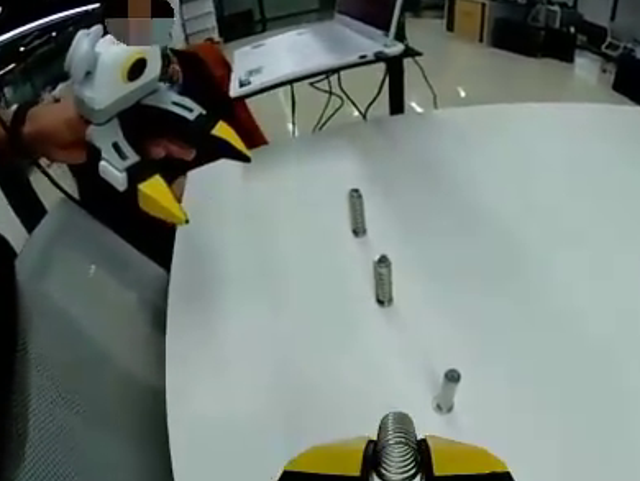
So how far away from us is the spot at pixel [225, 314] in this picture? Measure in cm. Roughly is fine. 34
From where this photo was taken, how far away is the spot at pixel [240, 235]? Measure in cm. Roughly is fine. 43
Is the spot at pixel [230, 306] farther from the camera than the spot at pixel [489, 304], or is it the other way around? spot at pixel [230, 306]
